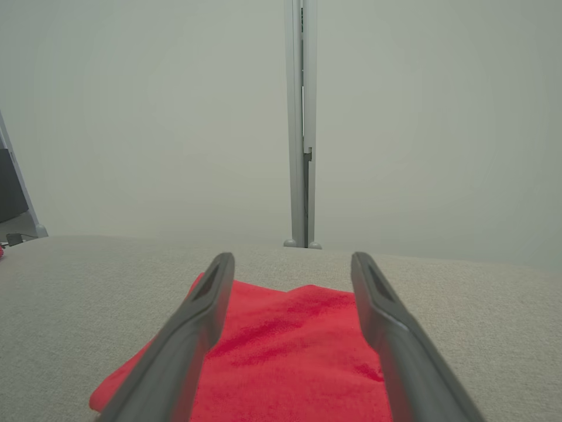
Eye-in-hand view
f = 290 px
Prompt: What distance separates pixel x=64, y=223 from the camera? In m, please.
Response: 1.041 m from the camera.

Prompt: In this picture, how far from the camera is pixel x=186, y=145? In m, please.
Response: Pixel x=186, y=145 sits about 0.831 m away.

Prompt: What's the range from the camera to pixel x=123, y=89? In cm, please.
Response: I'd estimate 82.7 cm.

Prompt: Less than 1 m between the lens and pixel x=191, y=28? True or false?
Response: true

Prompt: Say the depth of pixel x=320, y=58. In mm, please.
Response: About 676 mm.

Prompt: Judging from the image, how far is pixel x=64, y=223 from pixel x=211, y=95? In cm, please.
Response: They're about 74.2 cm apart.

